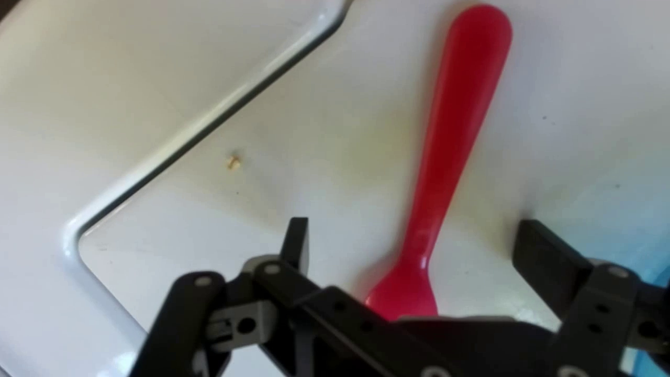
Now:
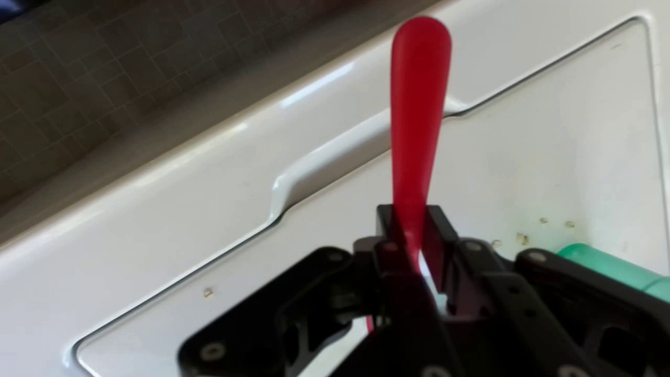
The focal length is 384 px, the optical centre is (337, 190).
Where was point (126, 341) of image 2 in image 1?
[133, 233]
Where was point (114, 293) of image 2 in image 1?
[107, 153]
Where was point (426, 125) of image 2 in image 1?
moved
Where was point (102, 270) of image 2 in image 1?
[86, 113]
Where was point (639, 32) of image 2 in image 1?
out of view
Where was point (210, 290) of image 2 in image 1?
[235, 155]
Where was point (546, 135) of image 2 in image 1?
out of view
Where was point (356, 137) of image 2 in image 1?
out of view
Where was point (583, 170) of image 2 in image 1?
out of view
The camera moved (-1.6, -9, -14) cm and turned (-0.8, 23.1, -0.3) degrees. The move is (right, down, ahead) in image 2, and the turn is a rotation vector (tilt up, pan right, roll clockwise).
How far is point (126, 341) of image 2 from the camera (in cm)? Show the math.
In image 1: (133, 233)
Lens distortion: small
With the camera's turn undone = (133, 233) rotated by (0.8, -23.1, 0.3) degrees = (-138, 242)
Parallax in x = -138 - 126 = -264 px
Pixels from centre = -138 - 337 = -475 px
Depth = (focal length * move right - pixels from centre * move ahead) / parallax = (384 * (-1.6) - (-475) * (-14)) / (-264) = (-614.4 - 6650) / (-264) = -7264.4 / (-264) = 27.5 cm
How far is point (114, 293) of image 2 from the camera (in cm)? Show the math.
In image 1: (107, 153)
Lens distortion: small
With the camera's turn undone = (107, 153) rotated by (0.8, -23.1, 0.3) degrees = (-192, 127)
Parallax in x = -192 - 114 = -306 px
Pixels from centre = -192 - 337 = -529 px
Depth = (focal length * move right - pixels from centre * move ahead) / parallax = (384 * (-1.6) - (-529) * (-14)) / (-306) = (-614.4 - 7406) / (-306) = -8020.4 / (-306) = 26.2 cm
